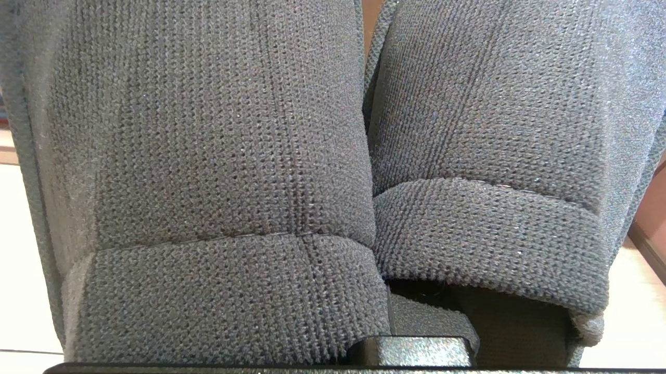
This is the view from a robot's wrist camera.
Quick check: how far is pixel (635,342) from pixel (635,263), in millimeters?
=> 267 mm
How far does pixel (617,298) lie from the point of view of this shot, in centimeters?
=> 85.5 cm
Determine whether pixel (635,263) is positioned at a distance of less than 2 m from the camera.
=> Yes
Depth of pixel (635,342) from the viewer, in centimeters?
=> 77.6 cm
